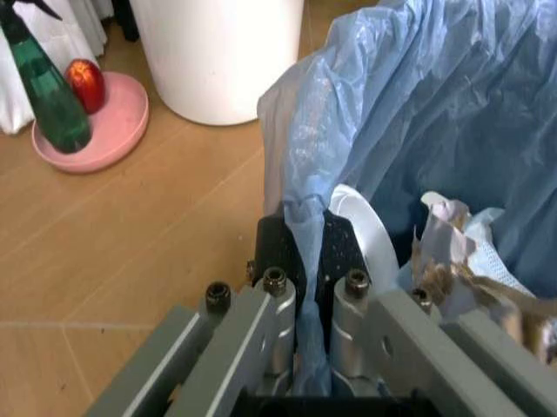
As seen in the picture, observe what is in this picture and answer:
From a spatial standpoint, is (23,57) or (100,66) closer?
(23,57)

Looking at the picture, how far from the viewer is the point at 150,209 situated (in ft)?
1.626

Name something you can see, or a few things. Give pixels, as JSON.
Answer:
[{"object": "white disc", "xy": [369, 228]}]

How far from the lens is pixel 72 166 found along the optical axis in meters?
0.503

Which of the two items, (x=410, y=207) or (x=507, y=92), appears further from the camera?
(x=410, y=207)

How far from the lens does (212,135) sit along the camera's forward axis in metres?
0.584

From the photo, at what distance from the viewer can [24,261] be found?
17.38 inches

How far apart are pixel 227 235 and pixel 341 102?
1.260 ft

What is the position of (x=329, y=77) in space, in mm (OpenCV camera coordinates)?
(22, -42, 119)

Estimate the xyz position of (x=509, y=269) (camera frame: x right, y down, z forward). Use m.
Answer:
(0.166, 0.032, 0.200)

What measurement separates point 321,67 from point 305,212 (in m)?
0.049

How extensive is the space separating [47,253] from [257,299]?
52.0 centimetres

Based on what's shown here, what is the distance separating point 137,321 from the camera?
41.0 centimetres

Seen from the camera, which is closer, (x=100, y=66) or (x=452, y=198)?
(x=452, y=198)

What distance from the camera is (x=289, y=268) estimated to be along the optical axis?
10.1cm

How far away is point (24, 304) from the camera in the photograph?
412mm

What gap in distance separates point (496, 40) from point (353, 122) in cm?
9.8

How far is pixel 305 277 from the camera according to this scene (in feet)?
0.332
